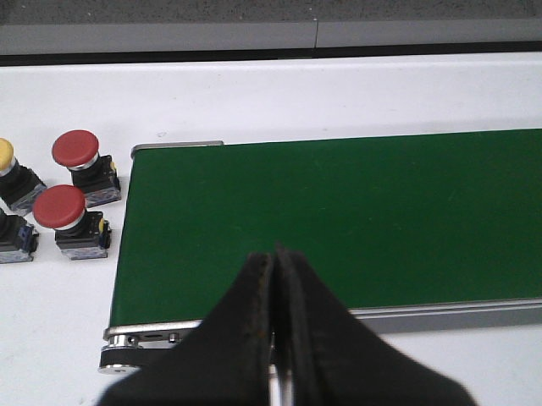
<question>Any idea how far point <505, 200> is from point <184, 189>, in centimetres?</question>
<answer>25.5</answer>
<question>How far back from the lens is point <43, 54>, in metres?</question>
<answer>0.515</answer>
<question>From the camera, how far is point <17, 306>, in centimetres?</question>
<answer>35.0</answer>
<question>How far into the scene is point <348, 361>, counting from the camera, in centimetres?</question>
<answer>6.4</answer>
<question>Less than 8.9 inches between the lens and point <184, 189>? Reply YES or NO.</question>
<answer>NO.</answer>
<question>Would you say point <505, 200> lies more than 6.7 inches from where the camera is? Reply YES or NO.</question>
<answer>YES.</answer>
